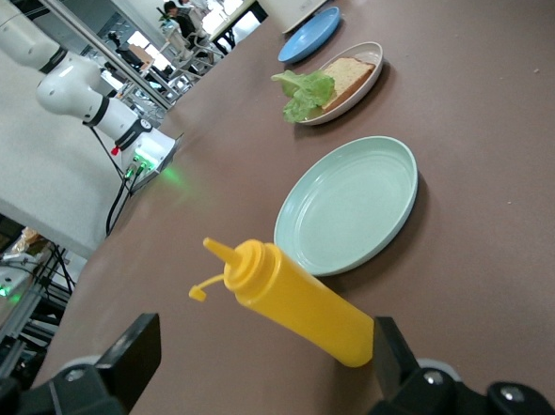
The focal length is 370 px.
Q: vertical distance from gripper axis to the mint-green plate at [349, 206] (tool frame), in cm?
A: 0.9 centimetres up.
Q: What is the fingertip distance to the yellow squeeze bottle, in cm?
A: About 7.7 centimetres.
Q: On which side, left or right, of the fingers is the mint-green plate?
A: Right.
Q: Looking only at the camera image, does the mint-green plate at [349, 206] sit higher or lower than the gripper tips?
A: Higher.
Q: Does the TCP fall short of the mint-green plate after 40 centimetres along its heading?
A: No.
